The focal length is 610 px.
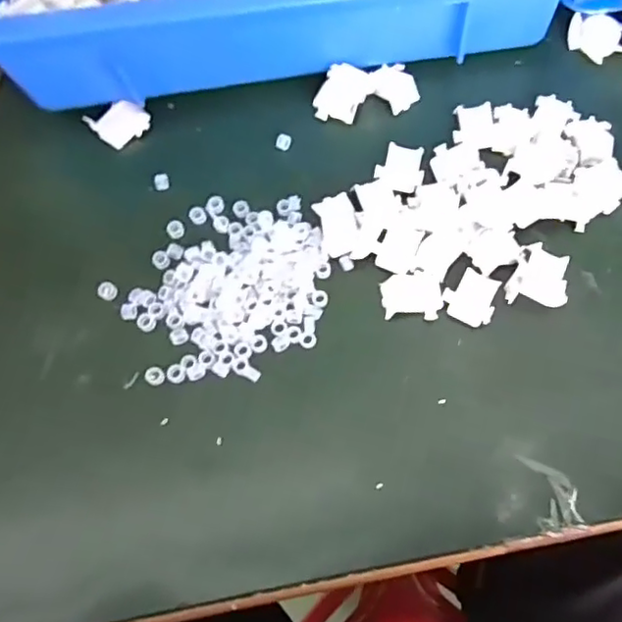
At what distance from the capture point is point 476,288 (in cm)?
33.9

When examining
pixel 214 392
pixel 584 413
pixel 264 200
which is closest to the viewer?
pixel 584 413

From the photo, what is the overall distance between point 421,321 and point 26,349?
0.727 ft

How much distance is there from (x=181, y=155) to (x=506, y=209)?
0.212m

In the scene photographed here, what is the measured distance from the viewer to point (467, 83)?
0.393m

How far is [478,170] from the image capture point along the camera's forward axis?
36.4cm

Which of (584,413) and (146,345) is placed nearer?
(584,413)

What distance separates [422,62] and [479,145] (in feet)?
0.254

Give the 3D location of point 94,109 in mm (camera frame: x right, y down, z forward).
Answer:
(-133, -131, 422)

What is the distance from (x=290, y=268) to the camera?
36.3cm

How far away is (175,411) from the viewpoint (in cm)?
34.7

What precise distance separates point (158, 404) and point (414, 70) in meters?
0.268

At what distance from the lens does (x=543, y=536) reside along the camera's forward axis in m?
0.294

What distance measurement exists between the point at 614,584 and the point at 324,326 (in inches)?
11.80

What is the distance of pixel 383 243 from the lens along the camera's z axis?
35.6 cm

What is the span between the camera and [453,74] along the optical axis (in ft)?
1.309

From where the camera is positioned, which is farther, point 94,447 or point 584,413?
point 94,447

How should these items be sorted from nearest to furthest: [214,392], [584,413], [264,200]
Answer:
[584,413] < [214,392] < [264,200]

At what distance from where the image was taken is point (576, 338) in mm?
328

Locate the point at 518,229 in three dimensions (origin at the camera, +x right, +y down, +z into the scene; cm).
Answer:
(12.7, -4.9, 34.7)

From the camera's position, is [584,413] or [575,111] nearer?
[584,413]

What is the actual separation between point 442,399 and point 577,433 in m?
0.075

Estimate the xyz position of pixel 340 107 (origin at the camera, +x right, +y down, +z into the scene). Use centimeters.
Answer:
(2.4, -13.3, 39.5)
